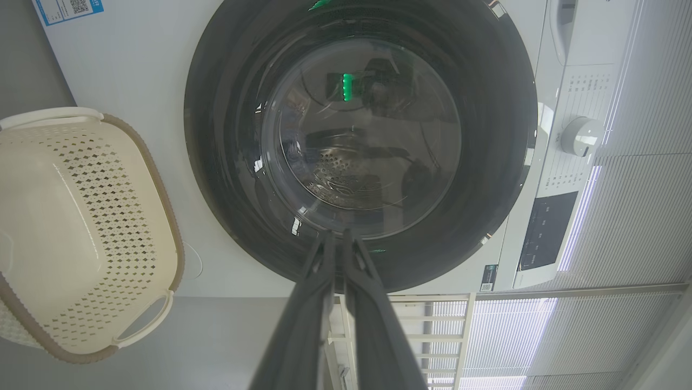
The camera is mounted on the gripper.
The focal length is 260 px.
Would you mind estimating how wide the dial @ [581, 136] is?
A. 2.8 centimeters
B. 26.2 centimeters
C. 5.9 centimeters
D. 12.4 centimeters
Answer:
C. 5.9 centimeters
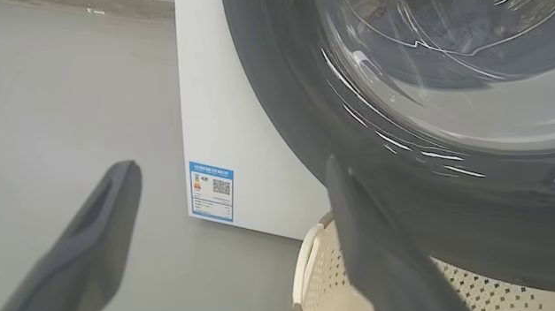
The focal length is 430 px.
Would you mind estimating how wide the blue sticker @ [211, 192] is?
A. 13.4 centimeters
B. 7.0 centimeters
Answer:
B. 7.0 centimeters
